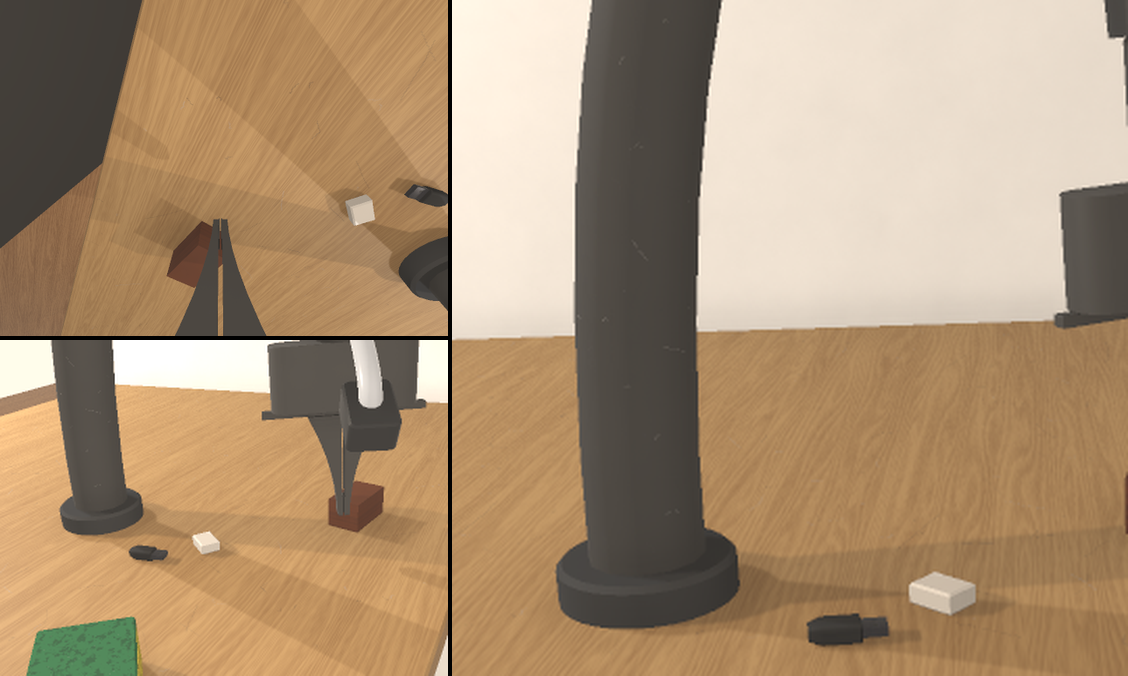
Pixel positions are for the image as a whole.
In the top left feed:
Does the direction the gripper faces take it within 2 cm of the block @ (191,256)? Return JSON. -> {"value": false}
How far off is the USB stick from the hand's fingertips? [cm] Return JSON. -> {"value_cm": 17.9}
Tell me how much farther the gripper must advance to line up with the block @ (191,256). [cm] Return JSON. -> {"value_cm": 0.8}
